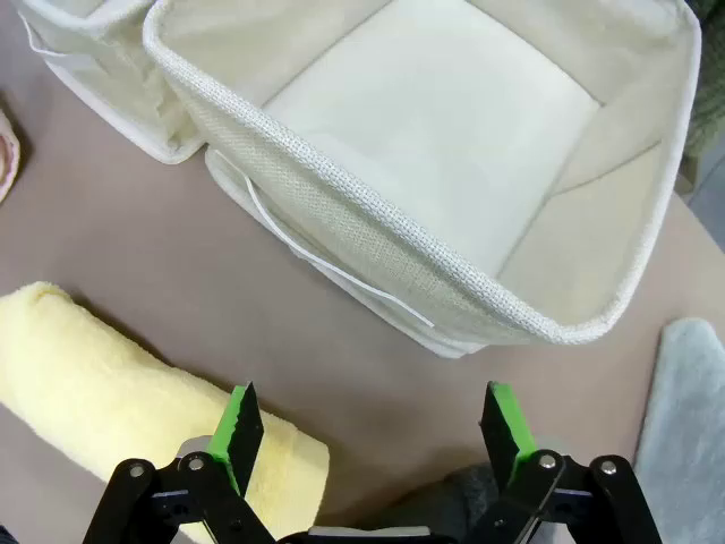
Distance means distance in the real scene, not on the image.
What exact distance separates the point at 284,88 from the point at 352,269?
0.155m

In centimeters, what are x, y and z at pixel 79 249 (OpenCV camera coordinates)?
(-19.6, -2.2, 23.6)

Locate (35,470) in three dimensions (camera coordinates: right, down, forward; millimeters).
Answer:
(-239, 138, 206)

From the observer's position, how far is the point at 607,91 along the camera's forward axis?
0.285 metres

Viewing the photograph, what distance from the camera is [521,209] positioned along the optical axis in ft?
0.909

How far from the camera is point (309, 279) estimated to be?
25.3cm

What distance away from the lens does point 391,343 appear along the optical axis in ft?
0.832

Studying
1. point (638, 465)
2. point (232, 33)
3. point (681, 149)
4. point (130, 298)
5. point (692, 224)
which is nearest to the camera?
point (681, 149)

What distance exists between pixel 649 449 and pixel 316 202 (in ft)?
1.041

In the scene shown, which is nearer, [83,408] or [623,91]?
[83,408]

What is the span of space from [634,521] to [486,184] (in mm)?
245

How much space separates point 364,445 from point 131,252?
19.5cm

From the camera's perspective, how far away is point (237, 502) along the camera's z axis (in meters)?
0.079

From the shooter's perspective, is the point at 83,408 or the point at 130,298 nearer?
the point at 83,408

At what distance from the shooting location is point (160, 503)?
0.085 m

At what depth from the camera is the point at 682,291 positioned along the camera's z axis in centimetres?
29.4

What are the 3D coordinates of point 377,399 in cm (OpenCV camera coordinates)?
(0.9, 7.3, 24.7)

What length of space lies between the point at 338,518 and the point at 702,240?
1.342ft

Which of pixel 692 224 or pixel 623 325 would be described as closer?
pixel 623 325

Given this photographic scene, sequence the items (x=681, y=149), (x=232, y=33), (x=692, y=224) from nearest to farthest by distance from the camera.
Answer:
(x=681, y=149) < (x=232, y=33) < (x=692, y=224)

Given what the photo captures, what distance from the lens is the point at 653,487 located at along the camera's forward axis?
0.771 feet

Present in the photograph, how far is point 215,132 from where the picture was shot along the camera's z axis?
0.503 ft

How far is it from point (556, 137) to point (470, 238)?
124 mm
